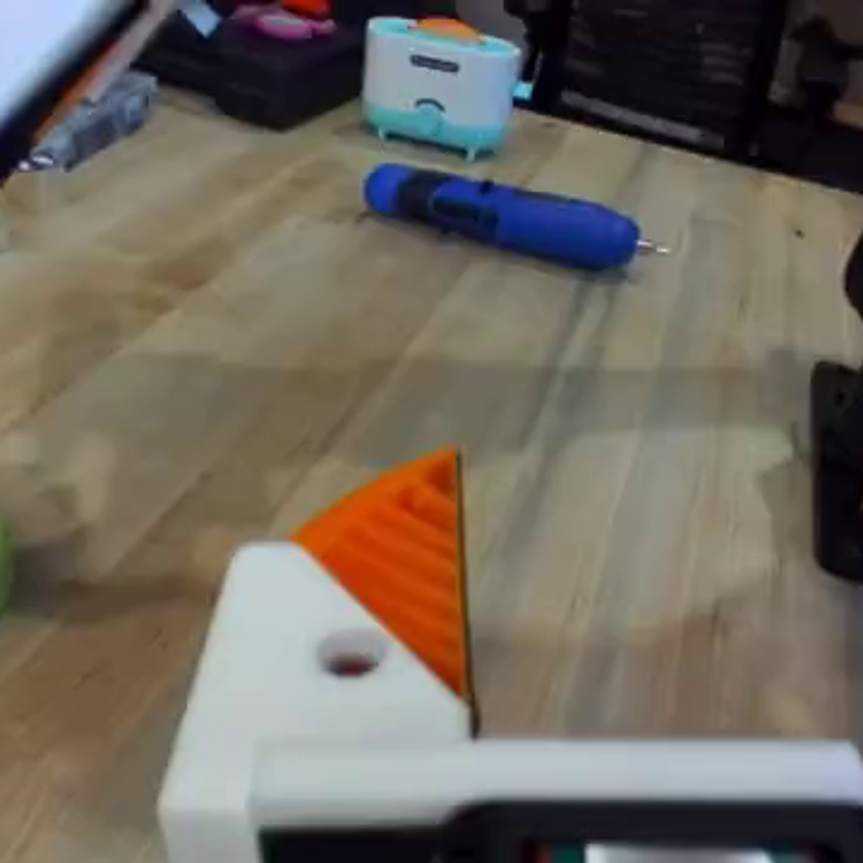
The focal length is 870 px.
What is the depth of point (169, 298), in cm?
52.9
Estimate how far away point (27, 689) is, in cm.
30.9
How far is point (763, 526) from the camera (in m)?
0.443
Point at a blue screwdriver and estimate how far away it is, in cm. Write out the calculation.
Location: (499, 214)
Edge pixels: (363, 188), (642, 248)
Span in pixels = sqrt((642 - 363)^2 + (248 - 188)^2) = 285 px
True span ≈ 21.0 cm
Distance from the camera = focal length * true span / span in pixels = 870 * 21.0 / 285 = 64.1 cm
